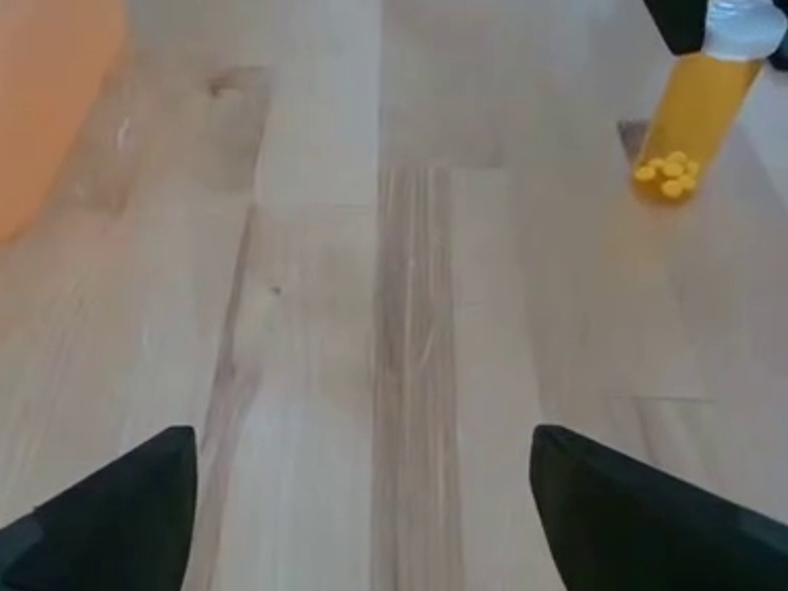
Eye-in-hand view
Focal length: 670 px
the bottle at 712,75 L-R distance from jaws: 11.1 centimeters to the right.
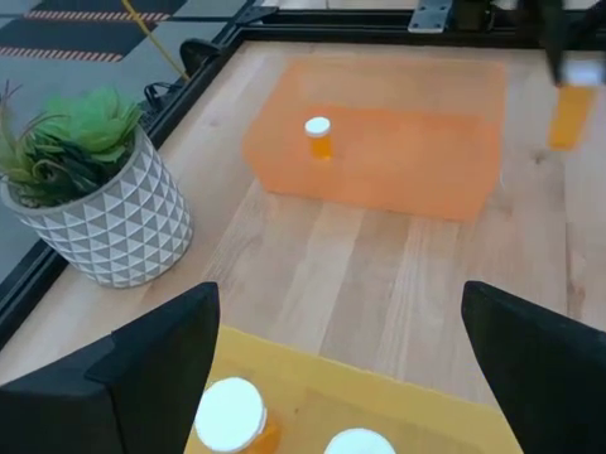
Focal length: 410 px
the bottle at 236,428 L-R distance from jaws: 5.3 centimeters to the left.
